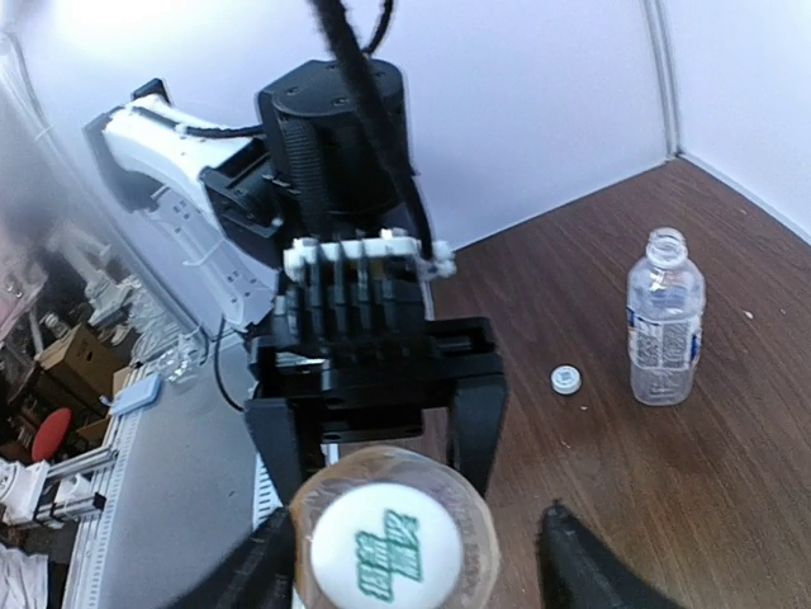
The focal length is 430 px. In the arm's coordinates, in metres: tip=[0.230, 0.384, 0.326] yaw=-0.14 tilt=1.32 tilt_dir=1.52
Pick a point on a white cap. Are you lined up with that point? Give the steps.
White cap: pixel (387, 548)
Where the gripper would land if lowered straight down: (418, 532)
Error right in the picture ≈ 0.002 m
Error up in the picture ≈ -0.011 m
Picture right, in the arm's axes = (cos(yaw), sin(yaw)) = (cos(-0.14), sin(-0.14)) = (0.990, -0.140)
Picture up, in the arm's axes = (-sin(yaw), cos(yaw)) = (0.140, 0.990)
Move = error right * picture right + error up * picture up = 0.002 * (0.990, -0.140) + (-0.011) * (0.140, 0.990) = (0.000, -0.011) m
New position = tip + move = (0.230, 0.384) + (0.000, -0.011) = (0.230, 0.373) m
Length of the move = sqrt(0.000^2 + (-0.011)^2) = 0.011 m
Lined up (within 0.02 m)? 0.011 < 0.02, so yes
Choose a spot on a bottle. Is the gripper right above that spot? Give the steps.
Bottle: pixel (665, 284)
Where the gripper would land if lowered straight down: (418, 532)
Error right in the picture ≈ 0.157 m
Error up in the picture ≈ 0.197 m
Picture right, in the arm's axes = (cos(yaw), sin(yaw)) = (cos(-0.14), sin(-0.14)) = (0.990, -0.140)
Picture up, in the arm's axes = (-sin(yaw), cos(yaw)) = (0.140, 0.990)
Move = error right * picture right + error up * picture up = 0.157 * (0.990, -0.140) + 0.197 * (0.140, 0.990) = (0.183, 0.173) m
New position = tip + move = (0.230, 0.384) + (0.183, 0.173) = (0.413, 0.557) m
Length of the move = sqrt(0.183^2 + 0.173^2) = 0.252 m
Lined up (within 0.02 m)? 0.252 >= 0.02, so no
